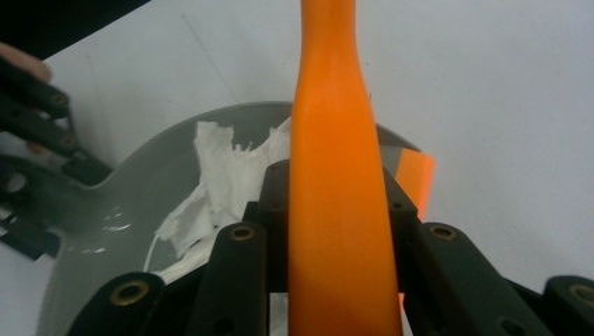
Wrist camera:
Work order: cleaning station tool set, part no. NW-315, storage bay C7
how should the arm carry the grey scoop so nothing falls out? Keep it level and move it slowly so the loose contents don't slide out.
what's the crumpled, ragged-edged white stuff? It looks like torn tissue or paper towel.
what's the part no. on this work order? The part number is NW-315.
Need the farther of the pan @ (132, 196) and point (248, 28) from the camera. Point (248, 28)
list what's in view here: An orange handle, a grey dustpan-like scoop, crumpled white paper, a small orange piece, black gripper parts and a pale tabletop.
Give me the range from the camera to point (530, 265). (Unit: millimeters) 123 millimeters
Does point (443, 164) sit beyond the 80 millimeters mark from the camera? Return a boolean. True
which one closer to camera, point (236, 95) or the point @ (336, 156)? The point @ (336, 156)
